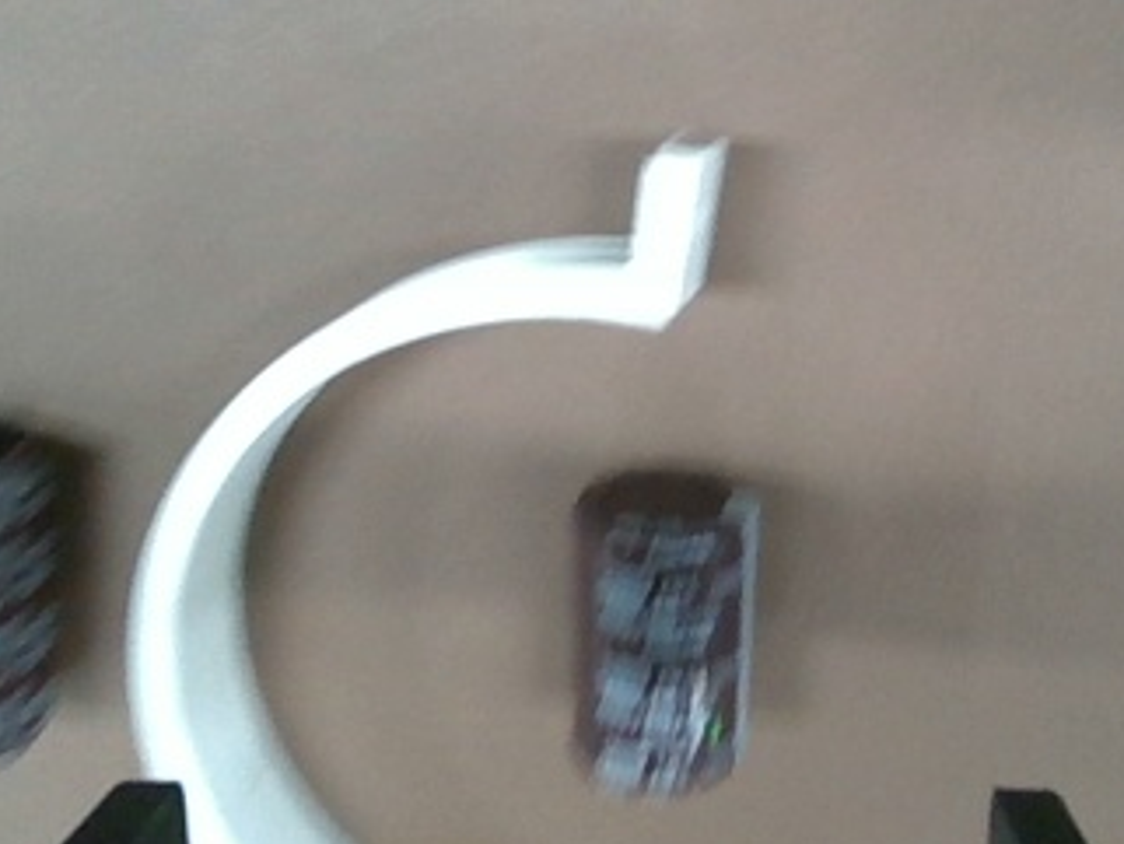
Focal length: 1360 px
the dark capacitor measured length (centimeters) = 5.5
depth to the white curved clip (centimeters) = 24.8
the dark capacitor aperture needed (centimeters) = 3.1
